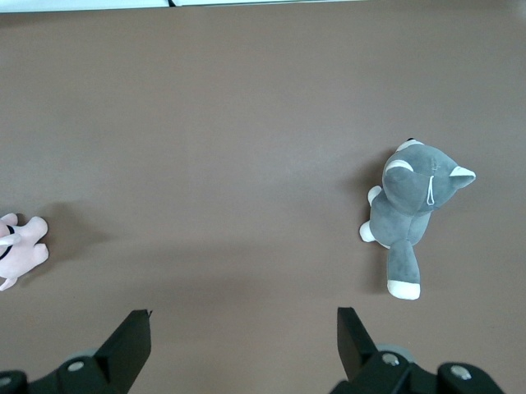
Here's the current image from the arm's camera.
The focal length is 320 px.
Horizontally speaking, is the toy at (421, 178) right of the tool tip? Return a boolean.
=> true
How far must the jaws travel forward to reach the level of the toy at (421, 178) in mm?
=> Looking down the gripper's axis, the fingertips are behind the toy at (421, 178) by 333 millimeters.
In the wrist cam, what up/down offset separates the end effector's pointing axis from the toy at (421, 178) in mm?
=> The gripper-frame vertical offset from the gripper line to the toy at (421, 178) comes out to 52 millimeters up.
